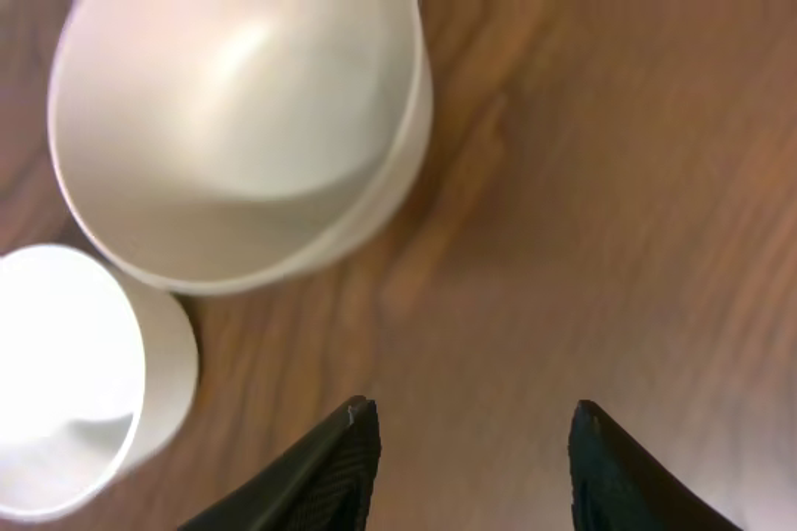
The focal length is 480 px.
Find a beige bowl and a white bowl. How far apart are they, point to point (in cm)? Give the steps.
Beige bowl: at (236, 133), depth ≈ 25.4 cm
White bowl: at (74, 385), depth ≈ 26.2 cm
Difference in the image plane ≈ 16.6 cm
Depth difference = 26.2 - 25.4 = 0.8 cm
Total distance = √(difference in the image plane² + depth difference²) = √(16.6² + 0.8²) = 16.6 cm
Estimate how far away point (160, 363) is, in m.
0.21
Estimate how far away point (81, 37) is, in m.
0.20
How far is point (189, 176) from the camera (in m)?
0.25
